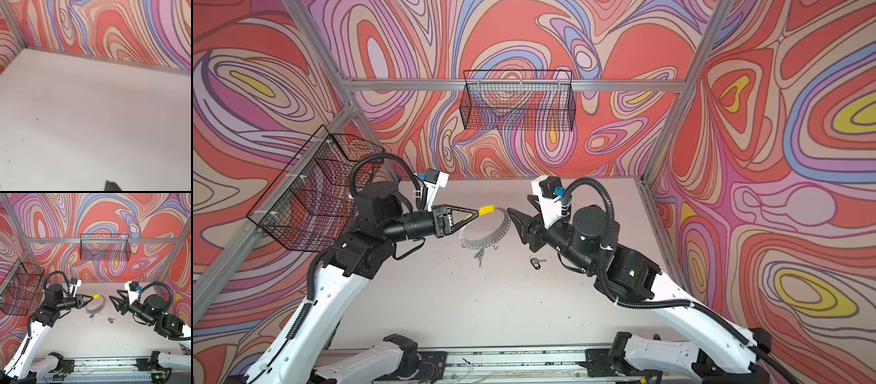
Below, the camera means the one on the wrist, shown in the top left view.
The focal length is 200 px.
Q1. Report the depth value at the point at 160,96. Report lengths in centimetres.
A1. 58.0 centimetres

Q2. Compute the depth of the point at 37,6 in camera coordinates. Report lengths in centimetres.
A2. 71.9 centimetres

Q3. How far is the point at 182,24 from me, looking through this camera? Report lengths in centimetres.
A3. 55.8 centimetres

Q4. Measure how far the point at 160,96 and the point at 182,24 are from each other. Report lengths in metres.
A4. 0.177 metres

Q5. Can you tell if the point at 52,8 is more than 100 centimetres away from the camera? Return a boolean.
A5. false

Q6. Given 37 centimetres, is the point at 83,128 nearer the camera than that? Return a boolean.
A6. false

